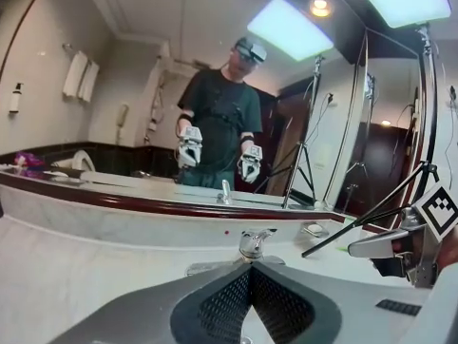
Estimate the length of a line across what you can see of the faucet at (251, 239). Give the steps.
Real size ≈ 5.2 cm
Edges: (241, 234), (262, 245)
Size in pixels = sqrt((262 - 241)^2 + (245 - 234)^2) = 24 px
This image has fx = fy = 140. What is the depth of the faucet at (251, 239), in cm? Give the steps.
Depth = focal length * real size / size in pixels = 140 * 5.2 / 24 = 30.3 cm
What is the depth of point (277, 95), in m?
1.649
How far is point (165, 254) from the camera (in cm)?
30.3
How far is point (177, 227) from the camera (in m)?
0.320
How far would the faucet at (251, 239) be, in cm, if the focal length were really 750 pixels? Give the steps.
Depth = focal length * real size / size in pixels = 750 * 5.2 / 24 = 162.5 cm
